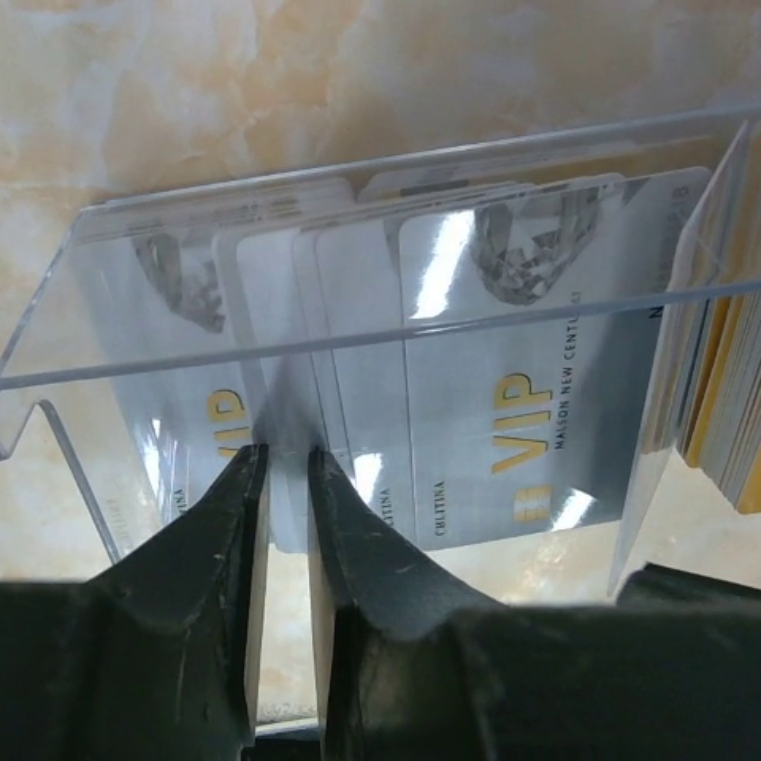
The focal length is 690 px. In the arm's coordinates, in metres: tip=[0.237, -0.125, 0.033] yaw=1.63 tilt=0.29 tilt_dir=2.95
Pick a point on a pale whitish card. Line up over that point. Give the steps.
Pale whitish card: at (525, 392)
Where the gripper would land: (282, 469)
Gap right in the image ≈ 0.049 m
Gap up in the image ≈ 0.019 m
Image right, in the arm's axes = (cos(yaw), sin(yaw)) = (cos(1.63), sin(1.63)) = (-0.059, 0.998)
Image up, in the arm's axes = (-sin(yaw), cos(yaw)) = (-0.998, -0.059)
Move = gap right * image right + gap up * image up = 0.049 * (-0.059, 0.998) + 0.019 * (-0.998, -0.059) = (-0.022, 0.048) m
Target = tip + move = (0.237, -0.125) + (-0.022, 0.048) = (0.215, -0.077) m
Distance to move = sqrt((-0.022)^2 + 0.048^2) = 0.053 m
Lined up to begin with (within 0.02 m)? 0.053 >= 0.02, so no
